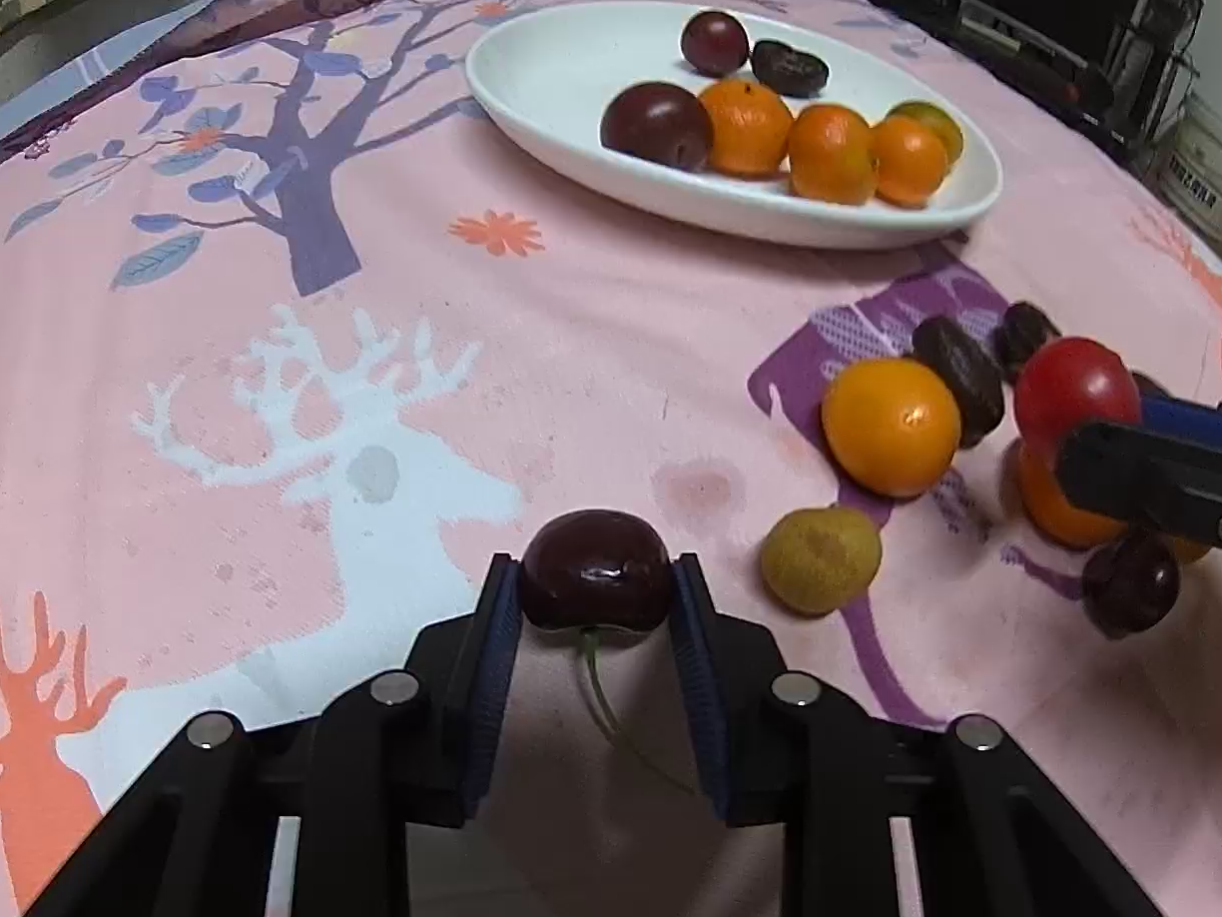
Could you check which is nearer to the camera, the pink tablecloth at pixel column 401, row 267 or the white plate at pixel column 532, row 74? The pink tablecloth.
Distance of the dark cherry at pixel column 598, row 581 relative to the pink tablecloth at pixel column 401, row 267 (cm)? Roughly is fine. 13cm.
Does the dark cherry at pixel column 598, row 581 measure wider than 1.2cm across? Yes.
